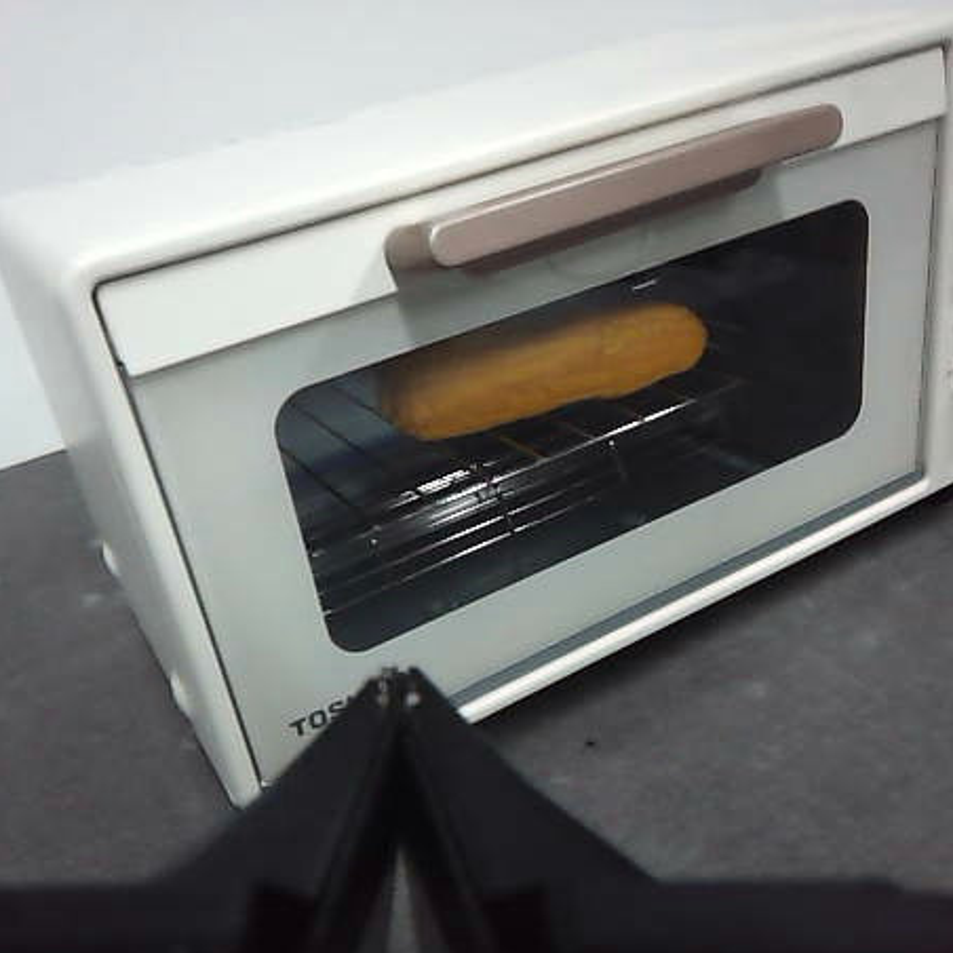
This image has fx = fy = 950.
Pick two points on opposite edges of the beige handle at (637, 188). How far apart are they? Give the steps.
Actual size ≈ 13.4 cm
Edge pixels: (388, 265), (841, 127)
Apparent size = √((841 − 388)² + (265 − 127)²) = 474 px
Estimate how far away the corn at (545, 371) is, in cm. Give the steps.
Actual size ≈ 3.0 cm
Edge pixels: (535, 331), (555, 409)
Apparent size = √((555 − 535)² + (409 − 331)²) = 81 px
Distance = focal length × actual size ÷ apparent size = 950 × 3.0 ÷ 81 = 35.2 cm
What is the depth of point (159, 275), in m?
0.226
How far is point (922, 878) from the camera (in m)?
0.266
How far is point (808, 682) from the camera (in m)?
0.346
